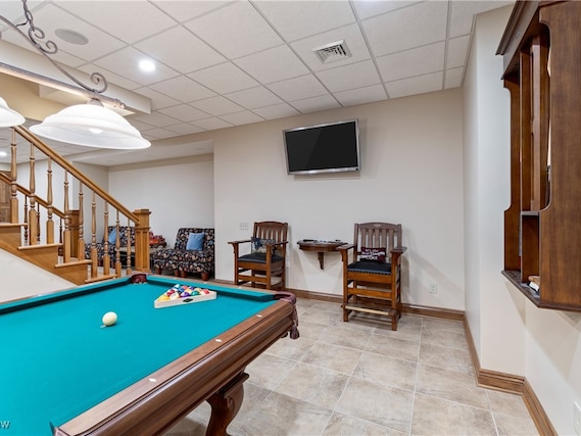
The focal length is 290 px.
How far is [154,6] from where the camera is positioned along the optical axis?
6.28 ft

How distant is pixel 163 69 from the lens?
2.78 m

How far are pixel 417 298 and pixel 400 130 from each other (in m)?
2.05

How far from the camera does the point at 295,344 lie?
9.03ft

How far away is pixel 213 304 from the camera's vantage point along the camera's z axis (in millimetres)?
1595

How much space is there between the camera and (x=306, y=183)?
4.22 metres

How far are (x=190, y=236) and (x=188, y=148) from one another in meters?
1.72

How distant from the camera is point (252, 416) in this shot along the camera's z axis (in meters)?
1.79

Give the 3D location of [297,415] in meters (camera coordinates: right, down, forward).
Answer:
(0.04, 1.21, 1.81)

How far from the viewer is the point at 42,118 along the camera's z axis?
12.0 feet

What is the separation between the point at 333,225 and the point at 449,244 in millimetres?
1398

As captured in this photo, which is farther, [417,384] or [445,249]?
[445,249]

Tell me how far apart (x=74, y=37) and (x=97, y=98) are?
3.75 feet

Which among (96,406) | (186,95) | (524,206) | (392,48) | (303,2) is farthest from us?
(186,95)

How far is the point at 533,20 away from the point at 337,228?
2883mm

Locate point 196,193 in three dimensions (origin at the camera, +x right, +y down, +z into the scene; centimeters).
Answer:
(-203, -53, 624)

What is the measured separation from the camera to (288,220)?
4.36 metres

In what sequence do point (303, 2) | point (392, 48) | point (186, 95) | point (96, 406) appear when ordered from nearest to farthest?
1. point (96, 406)
2. point (303, 2)
3. point (392, 48)
4. point (186, 95)

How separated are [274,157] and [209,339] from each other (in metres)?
3.58

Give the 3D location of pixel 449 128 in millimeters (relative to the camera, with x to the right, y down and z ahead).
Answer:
(1803, -1020, 3407)

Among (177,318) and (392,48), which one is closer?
(177,318)

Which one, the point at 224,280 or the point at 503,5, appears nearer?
the point at 503,5

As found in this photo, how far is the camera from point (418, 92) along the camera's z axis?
11.5 ft
